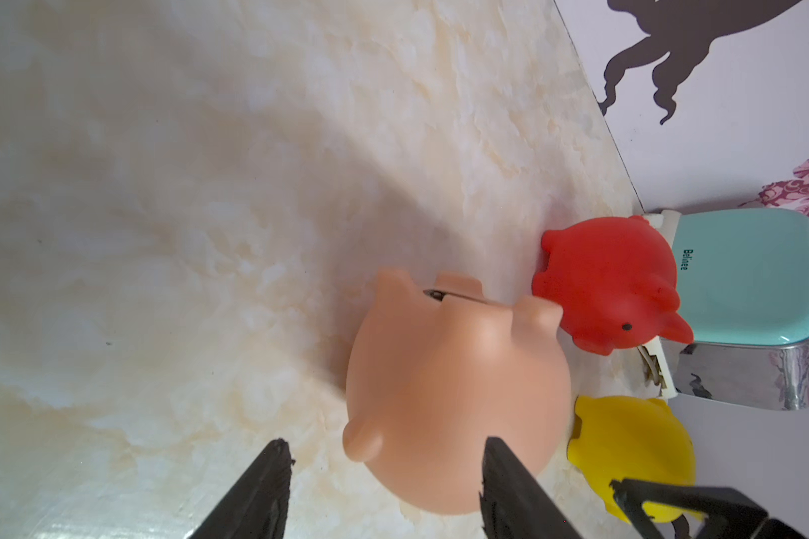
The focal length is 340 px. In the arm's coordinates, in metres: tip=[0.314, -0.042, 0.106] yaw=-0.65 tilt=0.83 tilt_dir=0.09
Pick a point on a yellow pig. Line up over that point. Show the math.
Yellow pig: pixel (627, 450)
Spot straight below the gripper: (264, 385)
Gap right in the picture ≈ 0.349 m
Gap up in the picture ≈ -0.108 m
Picture right, in the arm's axes = (cos(yaw), sin(yaw)) = (cos(-0.65), sin(-0.65)) = (0.796, -0.605)
Picture up, in the arm's axes = (-sin(yaw), cos(yaw)) = (0.605, 0.796)
Move = gap right × picture right + gap up × picture up = 0.349 × (0.796, -0.605) + (-0.108) × (0.605, 0.796) = (0.212, -0.297) m
New position = tip + move = (0.314, -0.042) + (0.212, -0.297) = (0.526, -0.339) m
Length of the move = √(0.212² + (-0.297)²) = 0.365 m
Lined up before the move (within 0.02 m)? 0.365 ≥ 0.02, so no
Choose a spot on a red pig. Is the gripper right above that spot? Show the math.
Red pig: pixel (610, 289)
Spot straight below the gripper: (264, 385)
Gap right in the picture ≈ 0.257 m
Gap up in the picture ≈ 0.044 m
Picture right, in the arm's axes = (cos(yaw), sin(yaw)) = (cos(-0.65), sin(-0.65)) = (0.796, -0.605)
Picture up, in the arm's axes = (-sin(yaw), cos(yaw)) = (0.605, 0.796)
Move = gap right × picture right + gap up × picture up = 0.257 × (0.796, -0.605) + 0.044 × (0.605, 0.796) = (0.231, -0.120) m
New position = tip + move = (0.314, -0.042) + (0.231, -0.120) = (0.545, -0.162) m
Length of the move = √(0.231² + (-0.120)²) = 0.260 m
Lined up (within 0.02 m)? 0.260 ≥ 0.02, so no
